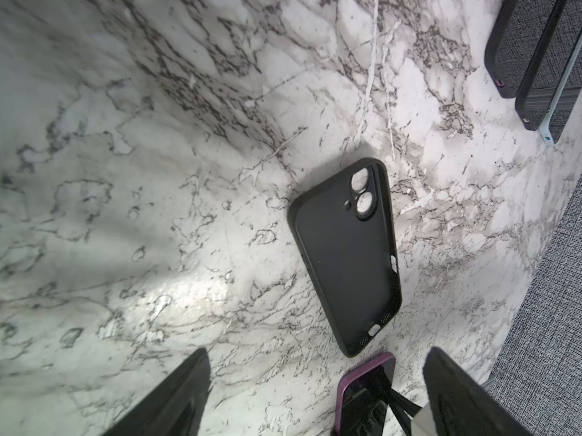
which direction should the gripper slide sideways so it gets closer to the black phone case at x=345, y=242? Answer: right
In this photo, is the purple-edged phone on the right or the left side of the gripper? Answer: right
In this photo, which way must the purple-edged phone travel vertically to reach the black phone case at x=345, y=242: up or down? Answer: up
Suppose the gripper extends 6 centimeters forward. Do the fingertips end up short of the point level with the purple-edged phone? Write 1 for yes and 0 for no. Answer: 1
